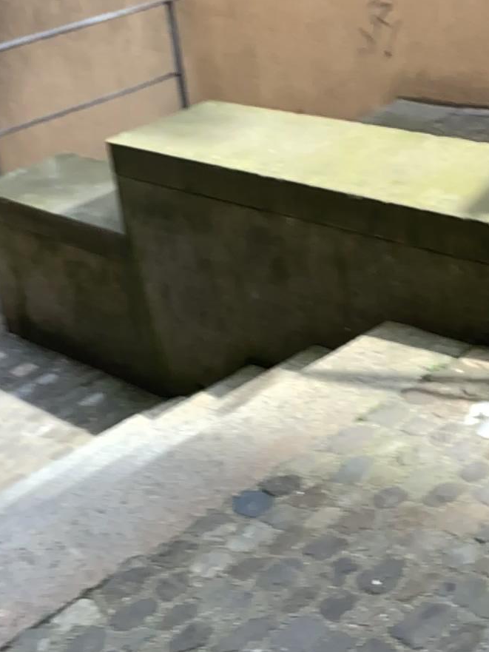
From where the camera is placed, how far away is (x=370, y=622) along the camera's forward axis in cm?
227

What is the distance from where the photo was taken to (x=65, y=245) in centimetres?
451

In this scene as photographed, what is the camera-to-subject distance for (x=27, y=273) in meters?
4.80

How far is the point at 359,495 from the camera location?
2644 mm

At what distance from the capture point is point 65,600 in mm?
2453

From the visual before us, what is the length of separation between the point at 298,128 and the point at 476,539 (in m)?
1.87

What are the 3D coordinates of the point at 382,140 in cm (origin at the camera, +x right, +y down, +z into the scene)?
(44, -59, 373)

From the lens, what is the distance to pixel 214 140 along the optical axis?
385 centimetres

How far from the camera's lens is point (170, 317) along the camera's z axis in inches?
162

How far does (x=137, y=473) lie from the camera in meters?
3.00

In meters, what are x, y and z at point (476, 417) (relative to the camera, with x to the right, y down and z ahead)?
(0.55, 0.21, 2.85)

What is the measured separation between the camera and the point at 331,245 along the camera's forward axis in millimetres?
3416

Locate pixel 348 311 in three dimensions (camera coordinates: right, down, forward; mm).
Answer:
(304, -42, 3490)
